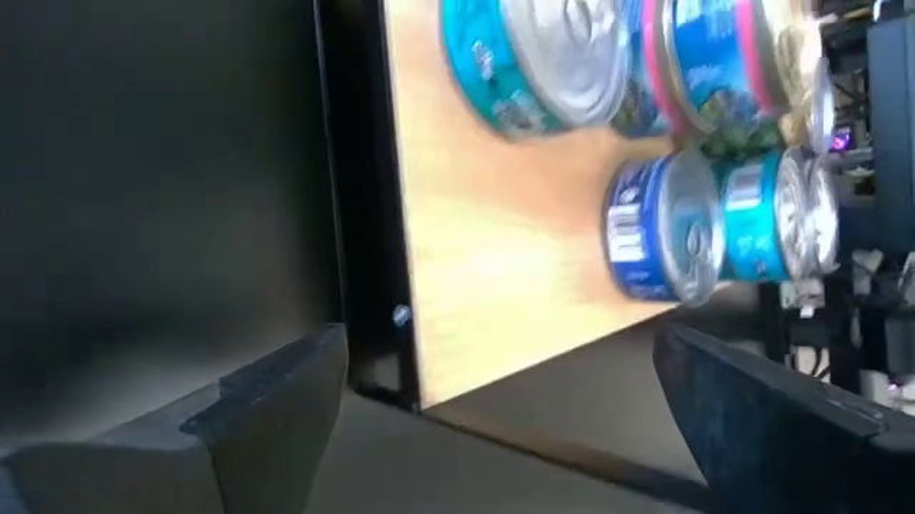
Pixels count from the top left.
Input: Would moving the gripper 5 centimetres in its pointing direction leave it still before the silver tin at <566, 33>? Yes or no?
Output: Yes
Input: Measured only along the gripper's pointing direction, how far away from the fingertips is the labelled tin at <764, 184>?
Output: About 158 millimetres
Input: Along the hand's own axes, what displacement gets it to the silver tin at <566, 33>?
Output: Right by 30 millimetres, up by 78 millimetres, forward by 100 millimetres
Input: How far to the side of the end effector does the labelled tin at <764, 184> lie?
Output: Right by 157 millimetres
